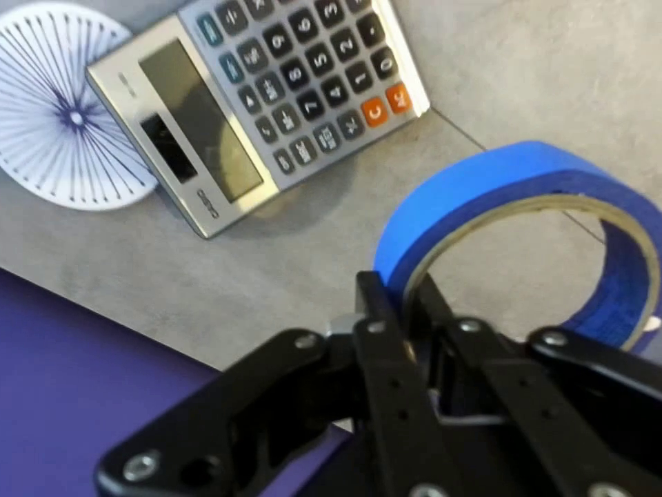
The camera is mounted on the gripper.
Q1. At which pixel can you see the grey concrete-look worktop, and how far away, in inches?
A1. (270, 275), 12 inches

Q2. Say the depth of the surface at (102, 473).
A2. About 3 inches.

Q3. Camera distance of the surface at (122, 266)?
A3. About 12 inches.

